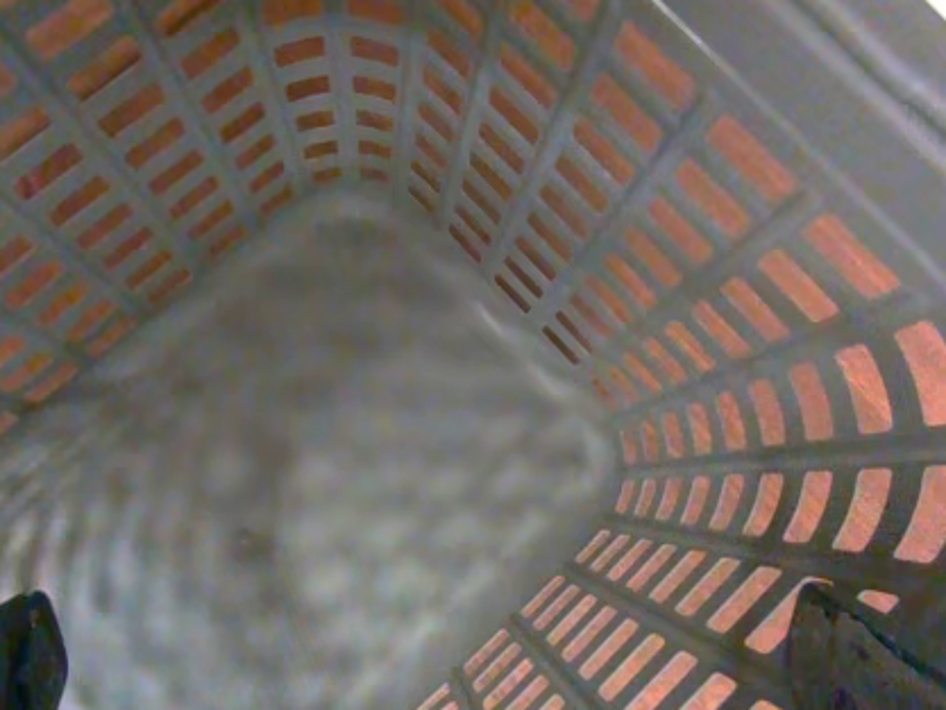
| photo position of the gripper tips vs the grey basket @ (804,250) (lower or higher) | lower |
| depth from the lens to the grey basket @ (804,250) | 192 millimeters |
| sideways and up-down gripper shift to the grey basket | right 98 millimeters, up 16 millimeters |
